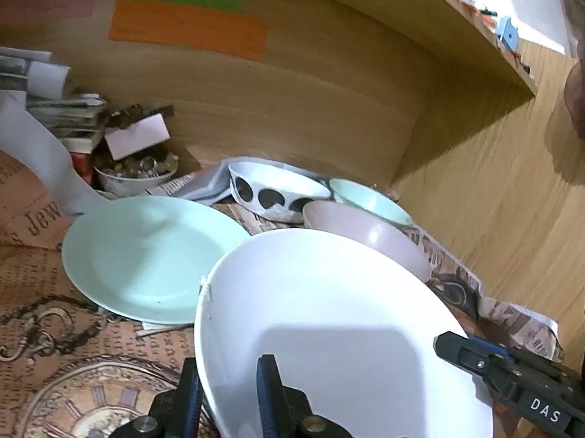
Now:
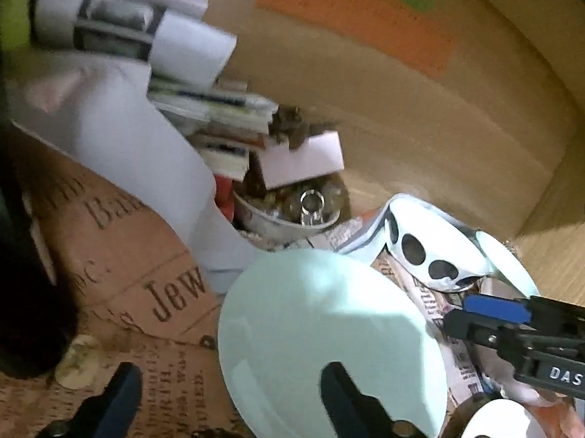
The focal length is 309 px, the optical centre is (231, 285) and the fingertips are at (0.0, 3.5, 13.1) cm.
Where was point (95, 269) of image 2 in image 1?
out of view
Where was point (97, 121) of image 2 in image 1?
[0, 124]
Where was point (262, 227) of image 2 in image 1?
[113, 186]
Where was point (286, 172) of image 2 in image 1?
[126, 146]
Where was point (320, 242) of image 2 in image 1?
[157, 191]
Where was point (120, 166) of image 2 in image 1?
[12, 147]
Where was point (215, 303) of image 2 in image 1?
[68, 223]
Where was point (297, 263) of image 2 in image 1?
[134, 204]
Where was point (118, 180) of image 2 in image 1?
[11, 155]
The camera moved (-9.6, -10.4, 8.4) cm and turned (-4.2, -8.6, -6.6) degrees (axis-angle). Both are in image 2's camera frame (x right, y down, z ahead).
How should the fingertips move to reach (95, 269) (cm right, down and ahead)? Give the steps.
Match in image 1: out of view, so can't triangulate
Depth by eye ≈ 16.1 cm
Right of the camera ≈ -7.6 cm
Down from the camera ≈ -0.9 cm
From the fingertips = (right, down, depth) − fingertips = (-7.6, -0.9, 16.1) − (0.0, 3.5, 13.1) = (-7.6, -4.4, 3.0) cm
Between the fingers? no
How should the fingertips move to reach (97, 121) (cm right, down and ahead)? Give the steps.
Match in image 1: (0, 124)
Lens distortion: too large to triangulate
Depth by eye ≈ 12.6 cm
Right of the camera ≈ -6.6 cm
Down from the camera ≈ -8.1 cm
From the fingertips = (right, down, depth) − fingertips = (-6.6, -8.1, 12.6) − (0.0, 3.5, 13.1) = (-6.6, -11.6, -0.5) cm
Between the fingers? no
